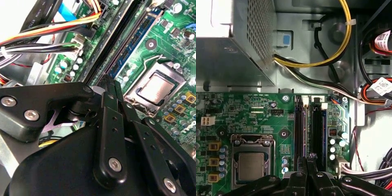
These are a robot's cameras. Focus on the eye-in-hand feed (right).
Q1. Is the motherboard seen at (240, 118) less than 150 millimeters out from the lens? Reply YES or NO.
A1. NO

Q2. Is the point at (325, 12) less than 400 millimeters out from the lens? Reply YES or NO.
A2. YES

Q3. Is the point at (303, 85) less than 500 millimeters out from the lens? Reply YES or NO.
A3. YES

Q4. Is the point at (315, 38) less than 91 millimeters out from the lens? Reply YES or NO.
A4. NO

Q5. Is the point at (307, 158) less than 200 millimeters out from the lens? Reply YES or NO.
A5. YES

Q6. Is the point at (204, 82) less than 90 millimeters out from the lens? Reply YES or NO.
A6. NO

